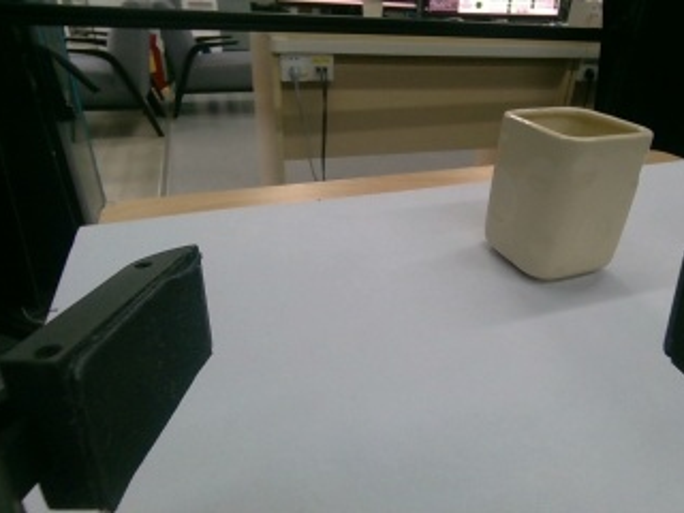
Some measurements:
The true width of the cup is 0.10 m.
